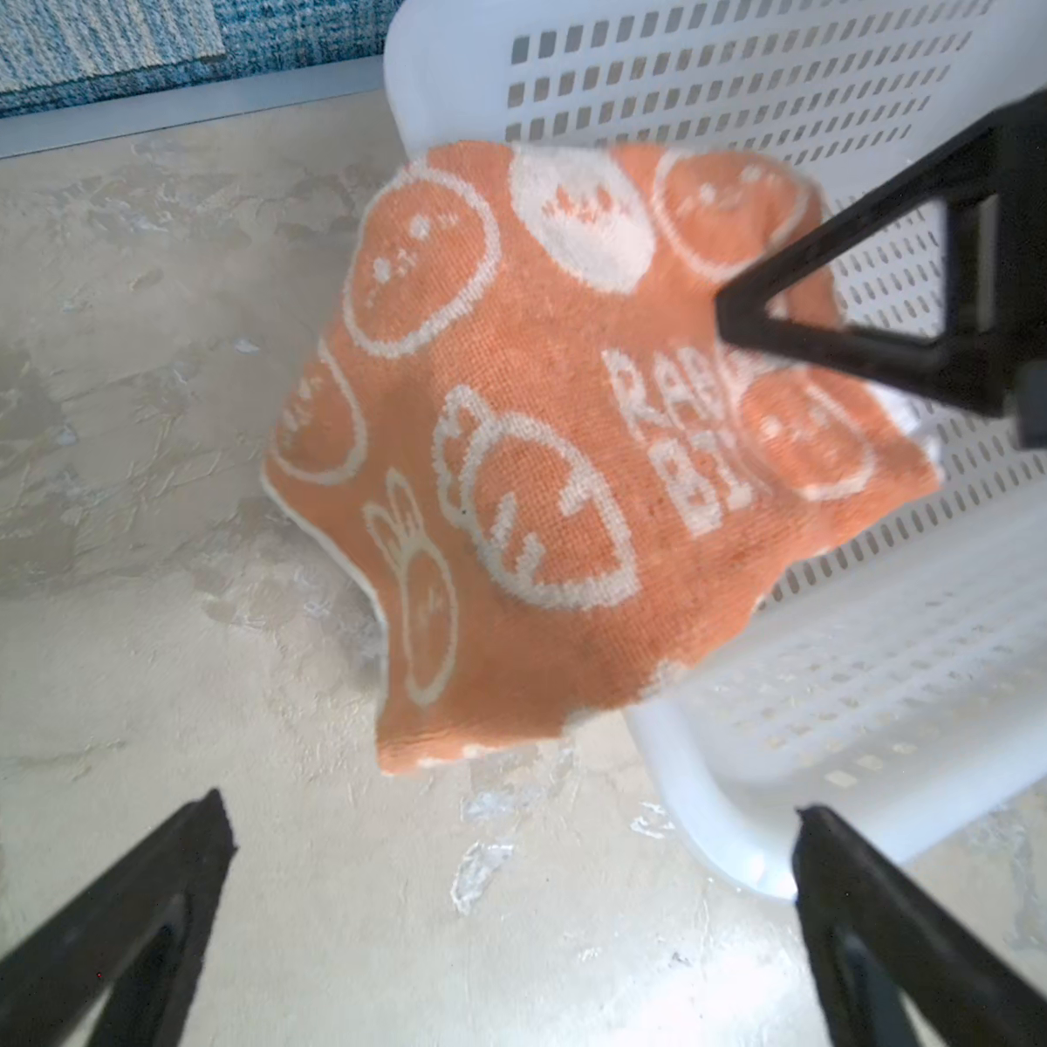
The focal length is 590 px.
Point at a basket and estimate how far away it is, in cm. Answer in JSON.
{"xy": [997, 674], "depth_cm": 18.2}
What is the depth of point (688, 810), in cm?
14.3
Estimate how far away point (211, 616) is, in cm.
22.8
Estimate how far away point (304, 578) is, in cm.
23.7
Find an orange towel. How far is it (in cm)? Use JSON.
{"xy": [567, 477], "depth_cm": 13.9}
